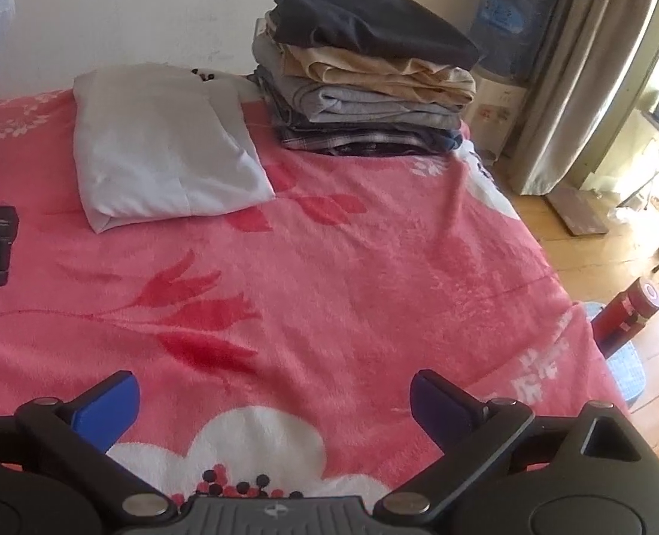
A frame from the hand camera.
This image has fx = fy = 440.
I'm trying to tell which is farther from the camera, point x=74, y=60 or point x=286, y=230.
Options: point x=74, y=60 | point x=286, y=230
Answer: point x=74, y=60
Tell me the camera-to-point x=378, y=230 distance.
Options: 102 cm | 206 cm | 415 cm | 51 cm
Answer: 51 cm
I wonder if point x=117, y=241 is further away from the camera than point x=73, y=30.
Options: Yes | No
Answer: No
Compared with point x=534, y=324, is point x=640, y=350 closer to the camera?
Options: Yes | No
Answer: No
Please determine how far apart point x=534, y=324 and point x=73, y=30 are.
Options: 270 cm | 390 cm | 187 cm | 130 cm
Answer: 130 cm
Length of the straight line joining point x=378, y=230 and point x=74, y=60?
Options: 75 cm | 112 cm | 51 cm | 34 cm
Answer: 112 cm
